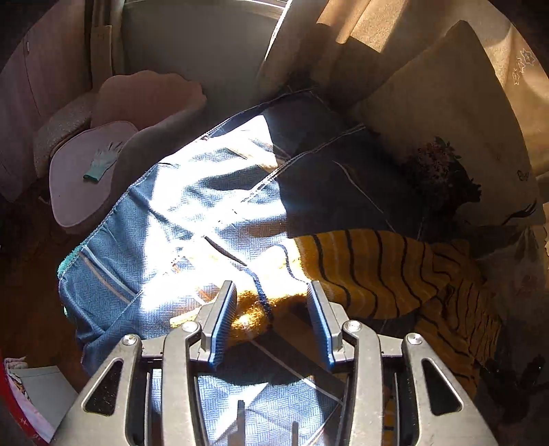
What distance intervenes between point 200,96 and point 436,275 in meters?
0.762

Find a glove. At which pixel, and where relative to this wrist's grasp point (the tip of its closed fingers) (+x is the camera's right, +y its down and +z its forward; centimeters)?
[103,161], offset (-56.3, -26.6, 37.6)

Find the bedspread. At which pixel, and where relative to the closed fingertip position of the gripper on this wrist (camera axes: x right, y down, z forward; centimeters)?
(154,240), offset (-10.9, -2.6, 4.4)

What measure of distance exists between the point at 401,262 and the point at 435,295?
9.0 centimetres

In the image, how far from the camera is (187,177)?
0.209 meters

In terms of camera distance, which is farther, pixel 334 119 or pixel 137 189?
pixel 334 119

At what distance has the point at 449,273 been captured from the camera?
246 mm

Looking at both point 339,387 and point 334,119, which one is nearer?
point 339,387

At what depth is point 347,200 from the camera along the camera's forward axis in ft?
0.847

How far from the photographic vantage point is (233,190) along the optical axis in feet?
0.721

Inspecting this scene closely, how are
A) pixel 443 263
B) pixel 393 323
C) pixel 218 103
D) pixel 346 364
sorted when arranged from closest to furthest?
pixel 346 364 → pixel 393 323 → pixel 443 263 → pixel 218 103

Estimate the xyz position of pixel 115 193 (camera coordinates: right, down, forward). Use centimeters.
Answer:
(-42.9, -10.4, 45.1)

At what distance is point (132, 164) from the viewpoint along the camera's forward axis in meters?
0.419

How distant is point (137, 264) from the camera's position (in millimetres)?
160

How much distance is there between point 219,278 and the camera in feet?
0.586

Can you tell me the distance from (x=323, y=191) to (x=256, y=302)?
0.525 ft

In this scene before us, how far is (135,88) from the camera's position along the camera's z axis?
0.508m

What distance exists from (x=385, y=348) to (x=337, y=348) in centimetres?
1.9

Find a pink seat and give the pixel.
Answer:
[89,178]

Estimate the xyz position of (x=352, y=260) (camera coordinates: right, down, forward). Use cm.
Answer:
(8.3, 3.1, 21.0)
